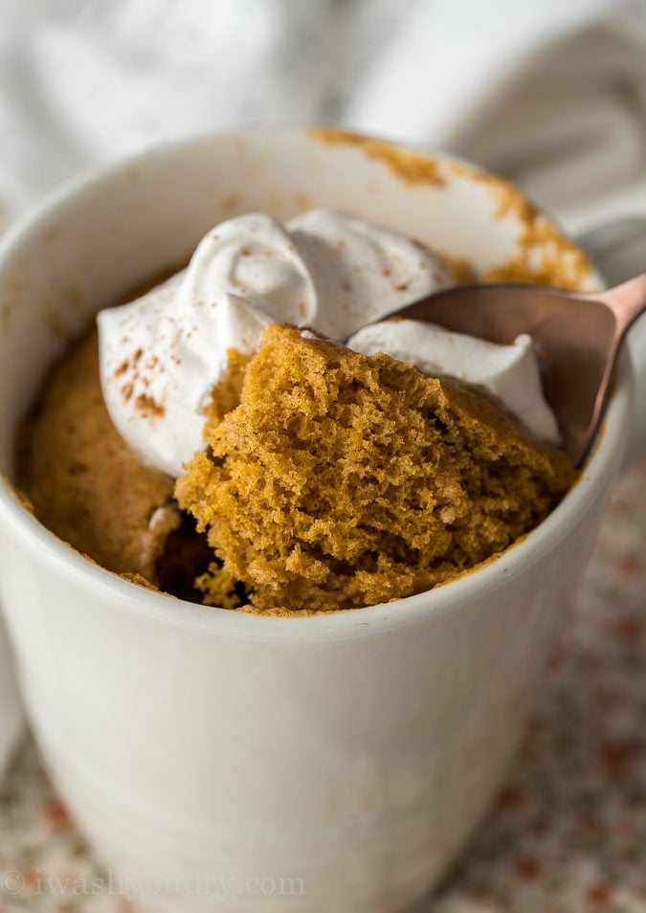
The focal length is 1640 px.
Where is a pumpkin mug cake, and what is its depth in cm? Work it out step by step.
Pixel: (291, 428)
Edges: (23, 432), (555, 428)
Apparent span = √((555 - 23)² + (432 - 428)²) = 532 px
True span ≈ 6.9 cm
Distance = focal length · true span / apparent span = 1640 · 6.9 / 532 = 21.3 cm
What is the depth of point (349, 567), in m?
0.21
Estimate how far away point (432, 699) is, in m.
0.21
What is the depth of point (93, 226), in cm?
24.8
